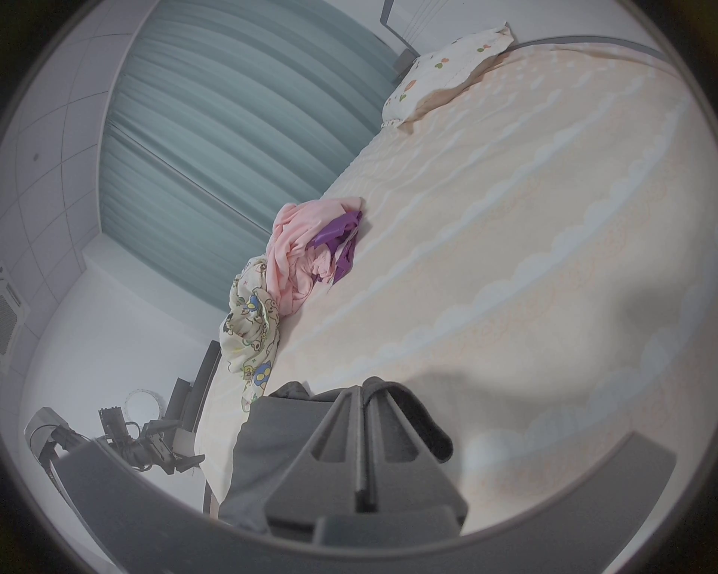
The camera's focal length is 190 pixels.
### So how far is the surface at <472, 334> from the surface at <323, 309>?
around 7.9 inches

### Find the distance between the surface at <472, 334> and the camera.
around 3.9 inches

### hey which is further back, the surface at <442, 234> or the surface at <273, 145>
the surface at <273, 145>

